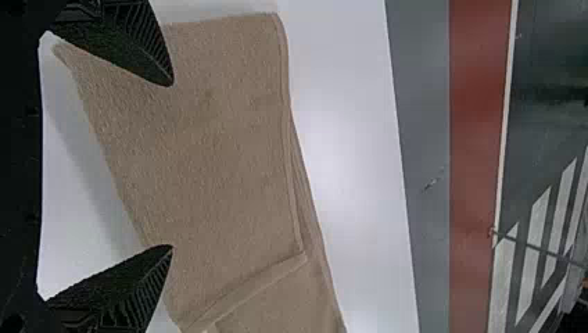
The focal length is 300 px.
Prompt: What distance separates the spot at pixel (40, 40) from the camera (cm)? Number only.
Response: 20.6

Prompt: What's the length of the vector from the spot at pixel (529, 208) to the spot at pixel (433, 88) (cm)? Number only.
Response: 265.9

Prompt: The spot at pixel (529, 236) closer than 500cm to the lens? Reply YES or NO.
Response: YES

